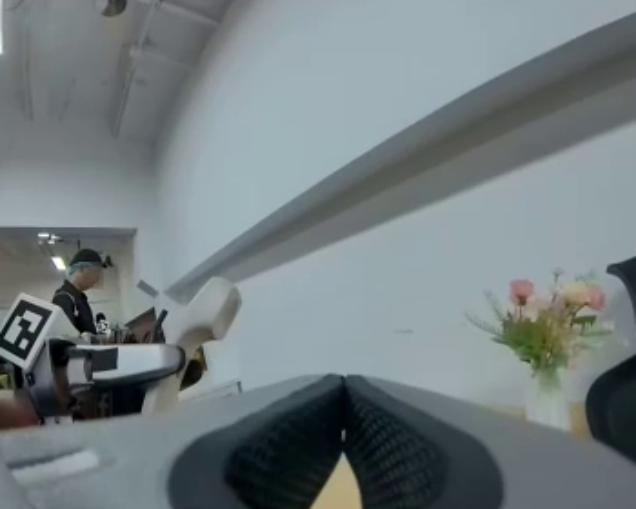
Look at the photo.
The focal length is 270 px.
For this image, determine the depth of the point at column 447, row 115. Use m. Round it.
0.56
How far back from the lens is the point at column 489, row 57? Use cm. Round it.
43
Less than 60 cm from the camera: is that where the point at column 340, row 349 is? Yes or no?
no
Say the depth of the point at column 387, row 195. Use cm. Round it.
84
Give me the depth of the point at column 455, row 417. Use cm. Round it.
7
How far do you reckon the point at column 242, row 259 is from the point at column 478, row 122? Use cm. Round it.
135
